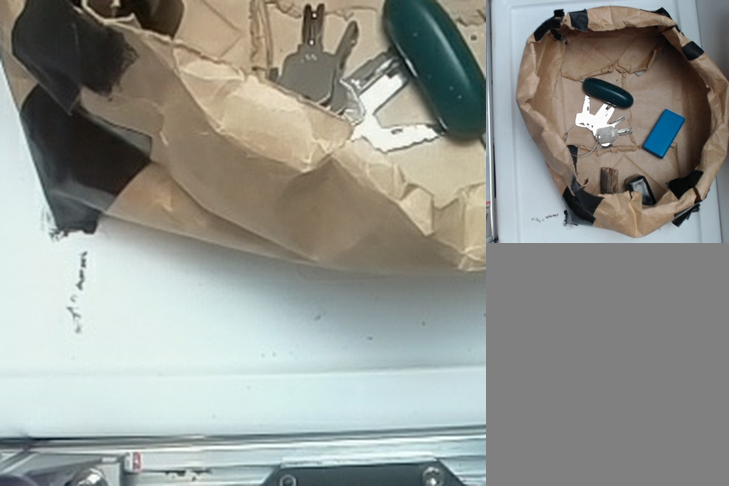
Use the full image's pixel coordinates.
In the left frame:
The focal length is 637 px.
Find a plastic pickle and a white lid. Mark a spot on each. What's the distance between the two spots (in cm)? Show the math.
Plastic pickle: pixel (440, 56), depth: about 26.5 cm
White lid: pixel (369, 343), depth: about 28.0 cm
Gap in the image plane: about 12.5 cm
Depth gap = 28.0 - 26.5 = 1.5 cm
Total distance = sqrt(gap in the image plane^2 + depth gap^2) = sqrt(12.5^2 + 1.5^2) = 12.6 cm
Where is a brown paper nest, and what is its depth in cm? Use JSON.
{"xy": [275, 188], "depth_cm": 18.1}
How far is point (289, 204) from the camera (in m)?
0.184
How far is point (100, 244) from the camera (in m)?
0.284
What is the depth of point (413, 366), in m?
0.279
